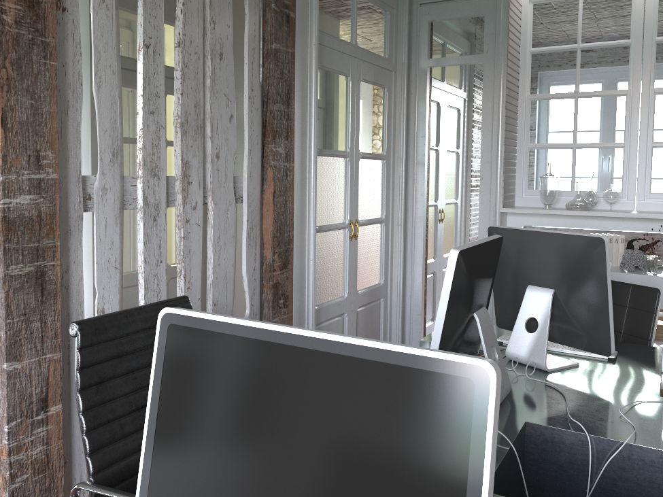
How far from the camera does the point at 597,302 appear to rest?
80.3 inches

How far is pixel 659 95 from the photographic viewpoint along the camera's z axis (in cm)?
364

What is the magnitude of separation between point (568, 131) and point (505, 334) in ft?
6.25

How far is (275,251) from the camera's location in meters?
2.80

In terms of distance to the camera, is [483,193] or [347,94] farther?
[483,193]

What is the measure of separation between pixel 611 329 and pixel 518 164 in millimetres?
2218

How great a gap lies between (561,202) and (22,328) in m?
3.32

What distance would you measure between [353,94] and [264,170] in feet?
3.20

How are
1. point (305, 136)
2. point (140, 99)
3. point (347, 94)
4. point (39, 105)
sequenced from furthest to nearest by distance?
point (347, 94), point (305, 136), point (140, 99), point (39, 105)

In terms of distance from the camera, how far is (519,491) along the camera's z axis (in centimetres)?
168

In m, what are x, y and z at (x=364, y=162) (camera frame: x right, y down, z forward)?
(0.20, -0.53, 3.67)

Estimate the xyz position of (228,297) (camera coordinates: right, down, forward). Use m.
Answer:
(-0.44, 0.21, 2.59)

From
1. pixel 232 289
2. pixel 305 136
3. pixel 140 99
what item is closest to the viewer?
pixel 140 99

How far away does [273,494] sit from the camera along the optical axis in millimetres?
753

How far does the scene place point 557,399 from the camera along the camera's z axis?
1.87m

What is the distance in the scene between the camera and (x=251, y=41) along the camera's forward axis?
2.59m

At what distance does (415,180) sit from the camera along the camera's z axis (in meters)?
4.09

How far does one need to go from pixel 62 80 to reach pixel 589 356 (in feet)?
6.82

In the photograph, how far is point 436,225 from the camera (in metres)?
4.83

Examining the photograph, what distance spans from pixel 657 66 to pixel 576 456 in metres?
2.91

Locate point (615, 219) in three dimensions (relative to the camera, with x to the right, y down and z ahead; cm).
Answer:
(173, -18, 369)

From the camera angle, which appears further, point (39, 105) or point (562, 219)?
point (562, 219)

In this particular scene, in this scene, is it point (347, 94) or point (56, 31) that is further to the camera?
point (347, 94)
